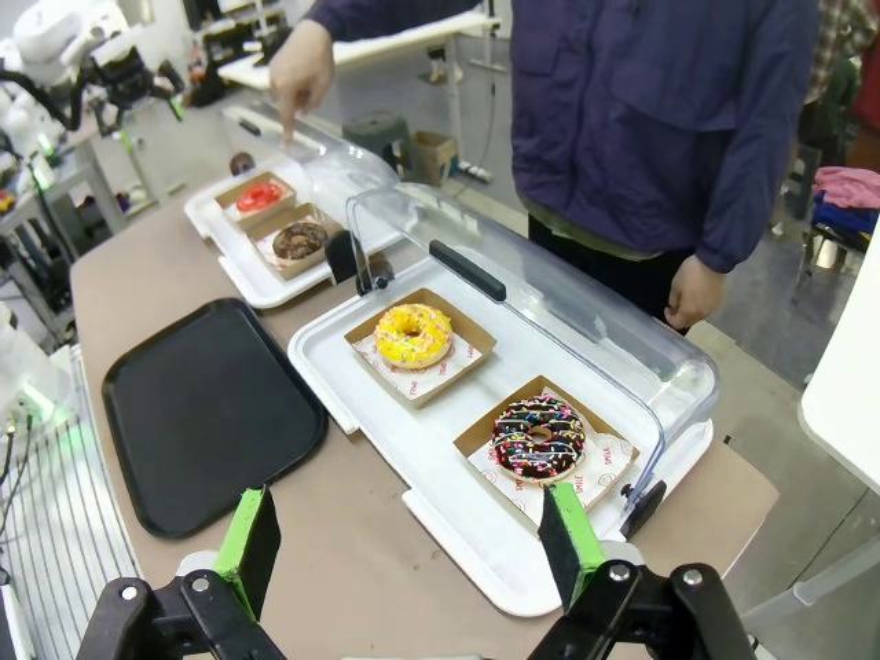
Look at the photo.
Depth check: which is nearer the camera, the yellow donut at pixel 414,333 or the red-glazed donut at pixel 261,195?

The yellow donut

